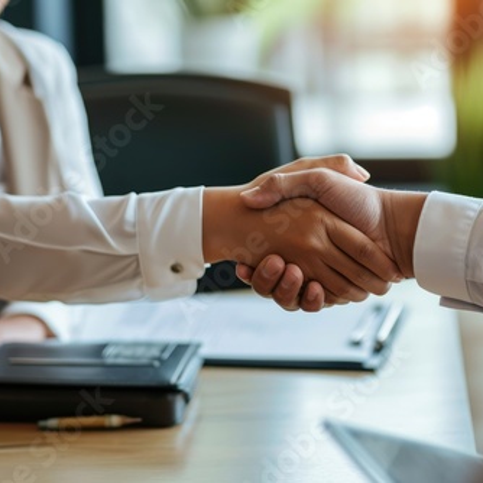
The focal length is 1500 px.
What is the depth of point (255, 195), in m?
1.379
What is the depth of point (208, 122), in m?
1.848
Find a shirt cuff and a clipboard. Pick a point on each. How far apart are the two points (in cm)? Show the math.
Shirt cuff: at (171, 242), depth ≈ 134.3 cm
Clipboard: at (256, 328), depth ≈ 144.9 cm
Difference across the image ≈ 11.2 cm
Depth difference = 144.9 - 134.3 = 10.6 cm
Straight-line distance = sqrt(difference across the image^2 + depth difference^2) = sqrt(11.2^2 + 10.6^2) = 15.4 cm
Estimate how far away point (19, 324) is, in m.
1.445
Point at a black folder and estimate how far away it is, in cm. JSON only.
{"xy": [84, 381], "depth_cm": 123.5}
